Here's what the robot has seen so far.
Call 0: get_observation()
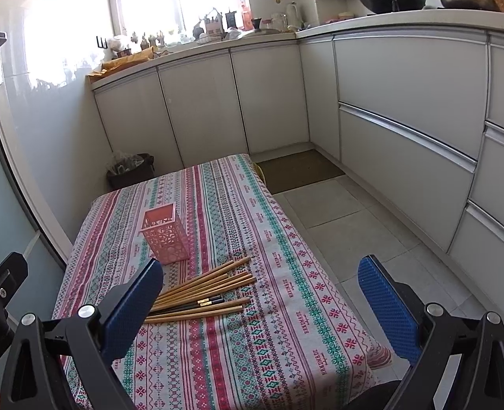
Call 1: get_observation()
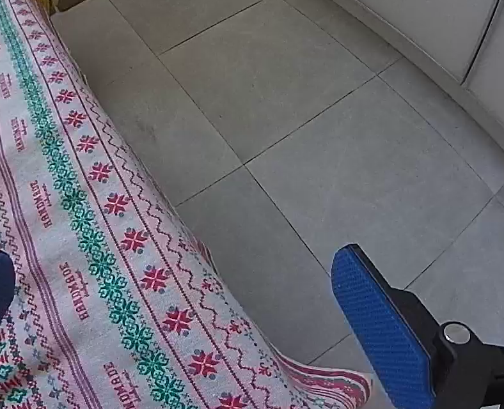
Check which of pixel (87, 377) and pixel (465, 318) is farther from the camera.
Pixel (465, 318).

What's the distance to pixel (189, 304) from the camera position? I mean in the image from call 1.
22.1 cm.

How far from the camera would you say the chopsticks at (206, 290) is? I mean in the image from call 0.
41.9 cm.

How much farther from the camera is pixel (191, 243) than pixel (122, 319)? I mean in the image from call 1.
3.8 cm.

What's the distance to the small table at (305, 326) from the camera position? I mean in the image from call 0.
32.7 cm.

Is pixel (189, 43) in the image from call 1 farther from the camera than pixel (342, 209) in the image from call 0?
No.

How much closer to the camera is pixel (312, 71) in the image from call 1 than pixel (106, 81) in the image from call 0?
35.8 cm.

